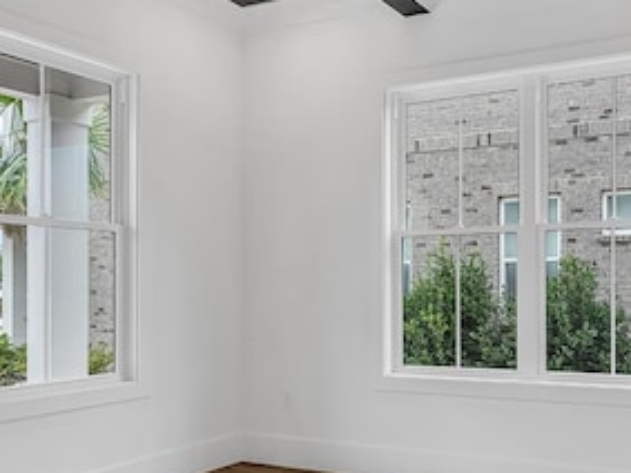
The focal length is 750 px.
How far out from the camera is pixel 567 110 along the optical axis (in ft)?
13.3

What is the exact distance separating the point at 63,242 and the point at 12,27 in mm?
1093

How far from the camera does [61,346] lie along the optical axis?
428 centimetres

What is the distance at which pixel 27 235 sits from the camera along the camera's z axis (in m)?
4.15

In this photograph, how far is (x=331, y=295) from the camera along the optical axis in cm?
478

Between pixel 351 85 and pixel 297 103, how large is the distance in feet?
1.35

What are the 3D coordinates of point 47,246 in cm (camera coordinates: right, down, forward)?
(-134, 5, 426)

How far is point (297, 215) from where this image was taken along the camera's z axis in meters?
4.95

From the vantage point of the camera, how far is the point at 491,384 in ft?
13.5

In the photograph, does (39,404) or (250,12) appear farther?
(250,12)

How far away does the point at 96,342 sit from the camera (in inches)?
175

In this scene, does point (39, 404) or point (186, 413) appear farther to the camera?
point (186, 413)

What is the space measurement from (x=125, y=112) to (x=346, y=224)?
1.40 m

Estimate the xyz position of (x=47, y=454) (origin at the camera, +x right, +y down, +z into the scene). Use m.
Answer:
(-1.28, 1.08, 4.06)

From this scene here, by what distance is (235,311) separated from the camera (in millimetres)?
5109

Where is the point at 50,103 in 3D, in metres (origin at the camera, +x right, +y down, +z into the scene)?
(-1.34, -0.69, 4.29)

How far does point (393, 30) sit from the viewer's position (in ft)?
15.1

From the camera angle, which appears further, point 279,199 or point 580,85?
point 279,199

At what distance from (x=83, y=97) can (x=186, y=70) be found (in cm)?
67

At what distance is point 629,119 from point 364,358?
6.87 feet

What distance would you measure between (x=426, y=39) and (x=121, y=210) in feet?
6.62
